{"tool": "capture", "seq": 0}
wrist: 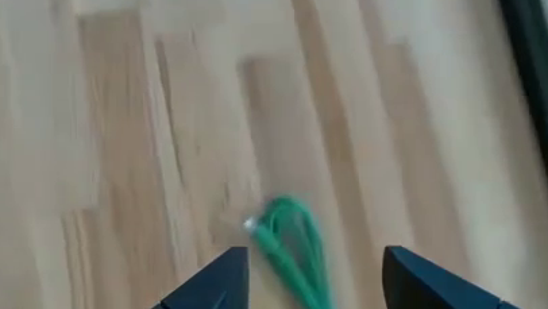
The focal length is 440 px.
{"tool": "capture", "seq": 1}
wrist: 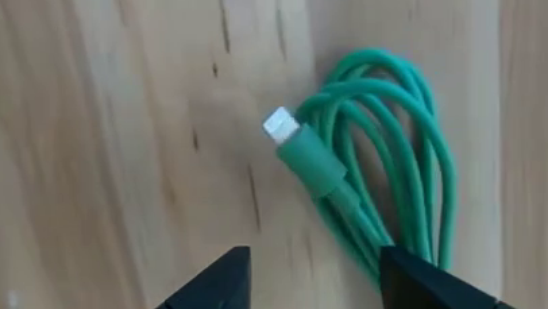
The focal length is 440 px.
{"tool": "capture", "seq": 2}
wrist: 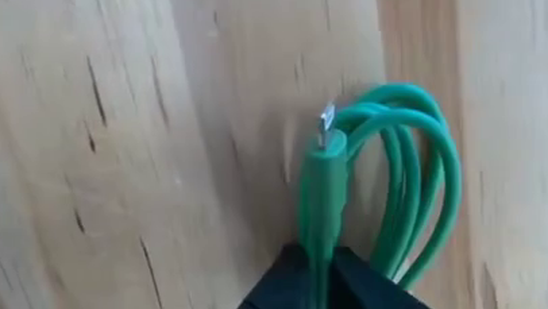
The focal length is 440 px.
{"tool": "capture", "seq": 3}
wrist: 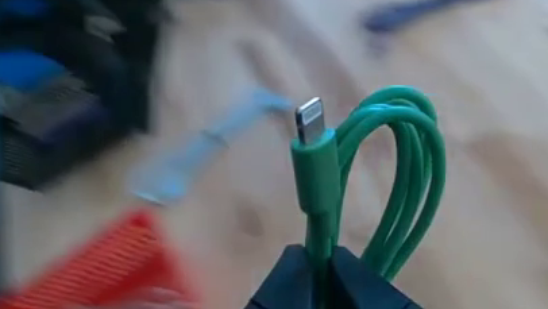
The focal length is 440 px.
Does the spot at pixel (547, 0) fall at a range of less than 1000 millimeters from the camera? Yep
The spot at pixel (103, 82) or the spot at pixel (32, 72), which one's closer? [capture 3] That would be the spot at pixel (103, 82).
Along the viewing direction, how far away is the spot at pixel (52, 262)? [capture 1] Around 130 millimeters.
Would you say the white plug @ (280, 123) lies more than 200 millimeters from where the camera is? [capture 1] Nope
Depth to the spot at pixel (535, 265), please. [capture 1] 121 millimeters or so.
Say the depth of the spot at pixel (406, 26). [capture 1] 109 millimeters or so.
